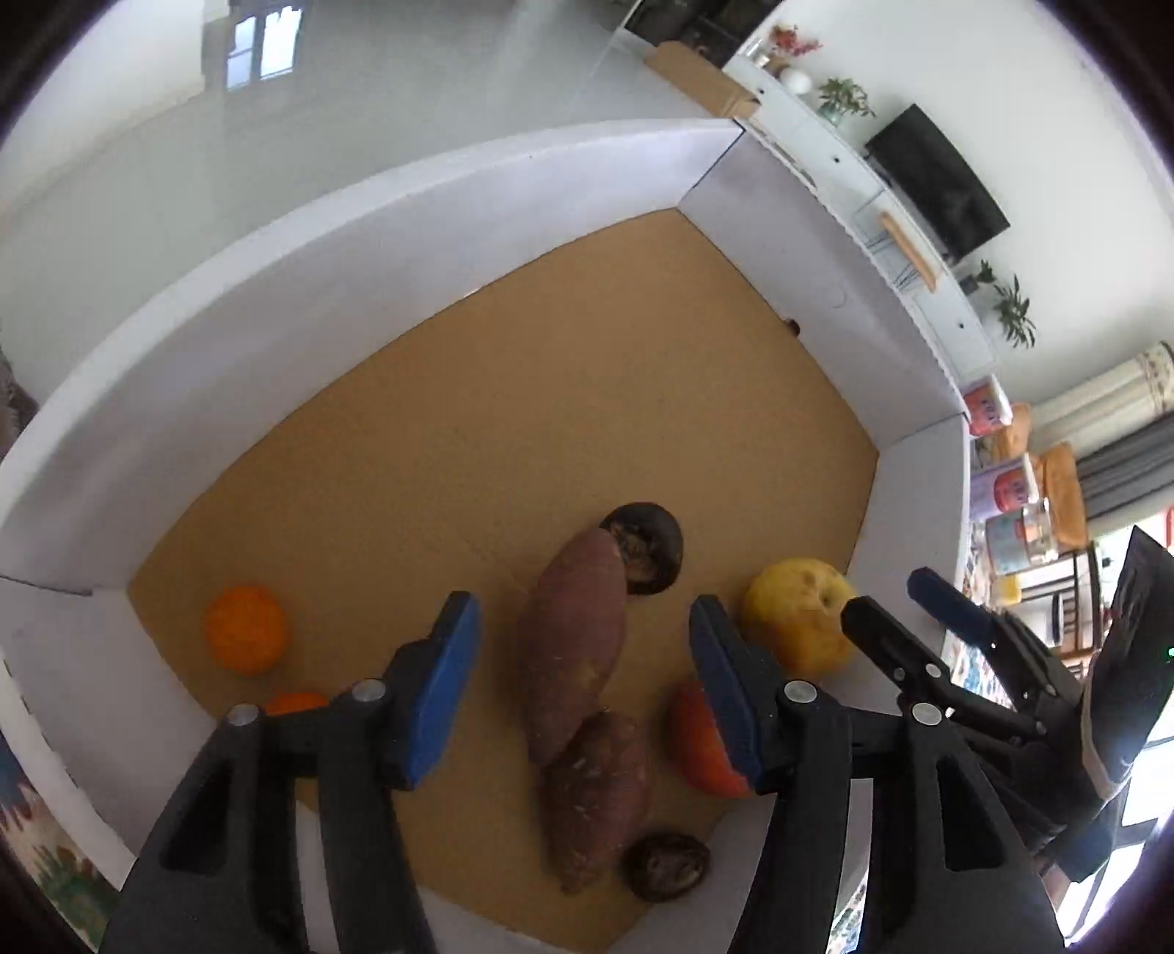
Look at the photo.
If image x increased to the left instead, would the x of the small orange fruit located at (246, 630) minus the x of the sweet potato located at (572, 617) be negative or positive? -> positive
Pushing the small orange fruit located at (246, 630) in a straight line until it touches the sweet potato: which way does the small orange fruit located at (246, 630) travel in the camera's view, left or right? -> right
